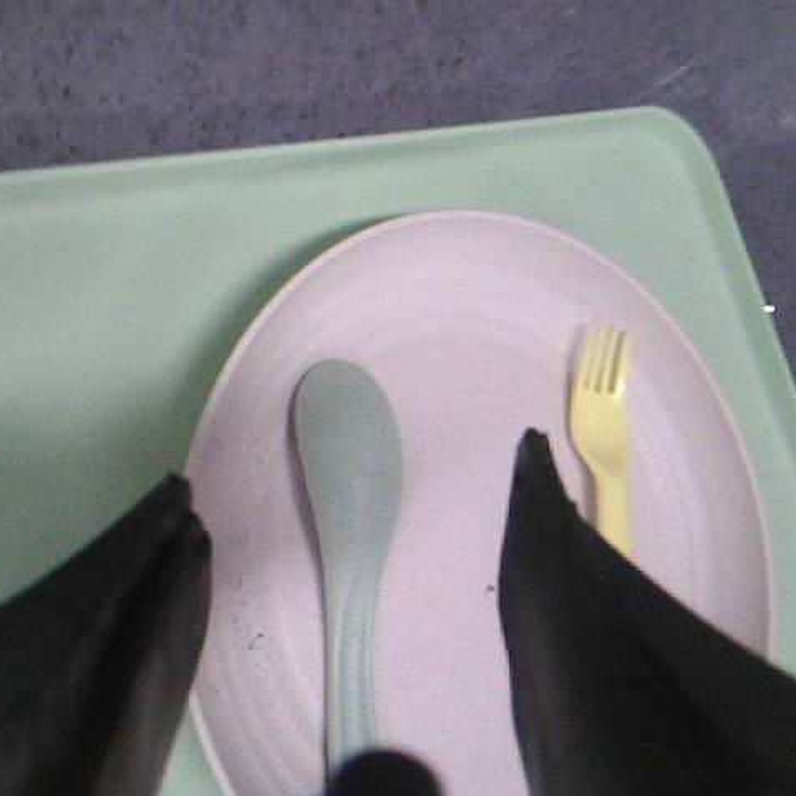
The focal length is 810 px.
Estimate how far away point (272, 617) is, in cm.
23.1
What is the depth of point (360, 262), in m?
0.25
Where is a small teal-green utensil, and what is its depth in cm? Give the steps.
Position in the image: (347, 435)
Opposite edges: (339, 360), (376, 730)
Size in pixels = sqrt((376 - 339)**2 + (730 - 360)**2) = 372 px
Real size ~ 11.0 cm
Depth = focal length * real size / size in pixels = 810 * 11.0 / 372 = 24.0 cm
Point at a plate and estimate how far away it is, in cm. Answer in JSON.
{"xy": [465, 307], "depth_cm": 28.5}
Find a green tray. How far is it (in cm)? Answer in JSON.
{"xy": [45, 322], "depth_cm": 21.9}
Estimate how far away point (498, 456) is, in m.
0.28
